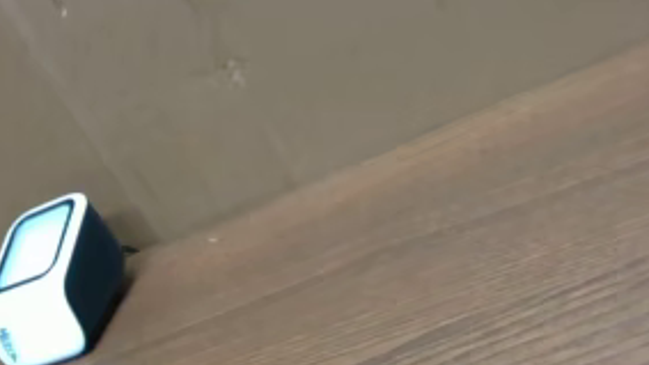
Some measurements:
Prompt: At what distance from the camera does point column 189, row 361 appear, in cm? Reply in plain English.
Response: Seen from the camera, point column 189, row 361 lies at a depth of 49.5 centimetres.

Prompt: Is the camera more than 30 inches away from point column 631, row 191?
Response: No.

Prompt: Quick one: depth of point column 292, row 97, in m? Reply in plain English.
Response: The distance between the lens and point column 292, row 97 is 0.624 metres.

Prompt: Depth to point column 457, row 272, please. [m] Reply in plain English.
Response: In this image, the depth of point column 457, row 272 is roughly 0.441 metres.

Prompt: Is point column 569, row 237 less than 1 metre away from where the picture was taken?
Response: Yes.

